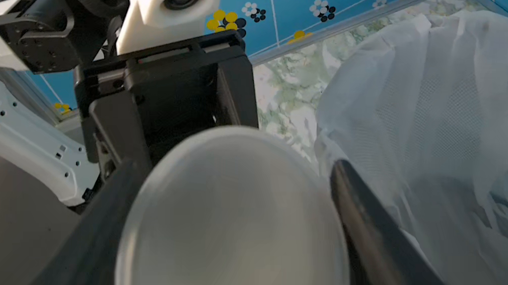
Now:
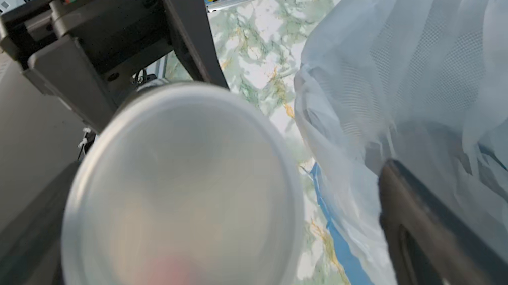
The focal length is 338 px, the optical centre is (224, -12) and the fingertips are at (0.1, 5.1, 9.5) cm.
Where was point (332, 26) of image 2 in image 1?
[341, 87]
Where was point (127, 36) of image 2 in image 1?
[169, 117]
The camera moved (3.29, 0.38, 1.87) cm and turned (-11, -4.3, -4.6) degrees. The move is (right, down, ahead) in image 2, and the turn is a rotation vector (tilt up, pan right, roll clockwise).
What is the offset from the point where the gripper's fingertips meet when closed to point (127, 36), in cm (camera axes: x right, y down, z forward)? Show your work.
In image 1: (169, 117)
Lens distortion: small
Without the rotation = (169, 117) rotated by (11, 4.3, 4.6) degrees = (190, 43)
Parallax in x = 190 - 127 = 63 px
Pixels from centre = 190 - 224 = -34 px
Depth = (focal length × move right - pixels from centre × move ahead) / parallax = (338 × 3.29 - (-34) × 1.87) / 63 = (1112.02 - (-63.58)) / 63 = 1175.6 / 63 = 18.7 cm
Right of the camera = (x - centre x) × depth / focal length = (127 - 224) × 18.7 / 338 = -5.4 cm
Down from the camera = (y - centre y) × depth / focal length = (36 - (-12)) × 18.7 / 338 = 2.7 cm
Offset = (right, down, depth) - fingertips = (-5.4, 2.7, 18.7) - (0.1, 5.1, 9.5) = (-5.5, -2.4, 9.2) cm
Between the fingers? no
